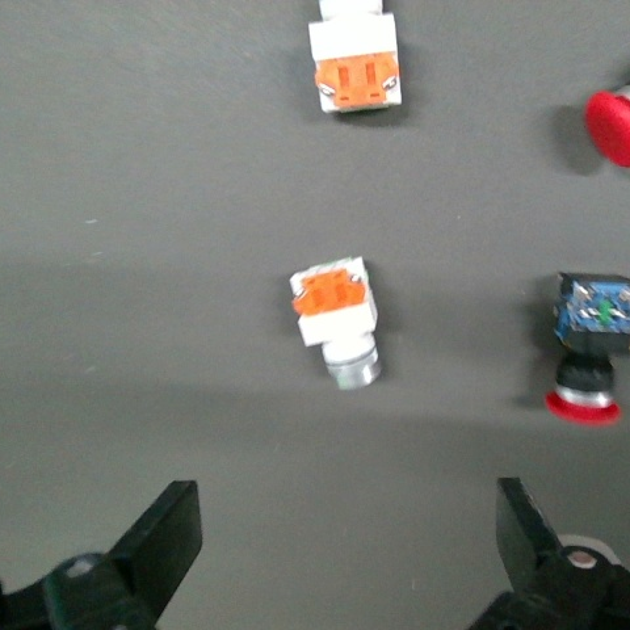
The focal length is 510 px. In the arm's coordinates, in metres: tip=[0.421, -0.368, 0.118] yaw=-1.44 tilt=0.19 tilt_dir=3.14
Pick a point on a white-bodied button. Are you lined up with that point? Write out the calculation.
White-bodied button: at (334, 323)
Going straight down, the gripper lands at: (367, 382)
Gap right in the picture ≈ -0.016 m
Gap up in the picture ≈ 0.034 m
Picture right, in the arm's axes = (cos(yaw), sin(yaw)) = (cos(-1.44), sin(-1.44)) = (0.130, -0.991)
Picture up, in the arm's axes = (-sin(yaw), cos(yaw)) = (0.991, 0.130)
Move = gap right * picture right + gap up * picture up = -0.016 * (0.130, -0.991) + 0.034 * (0.991, 0.130) = (0.032, 0.020) m
New position = tip + move = (0.421, -0.368) + (0.032, 0.020) = (0.453, -0.348) m
Length of the move = sqrt(0.032^2 + 0.020^2) = 0.038 m
Lined up (within 0.02 m)? 0.038 >= 0.02, so no
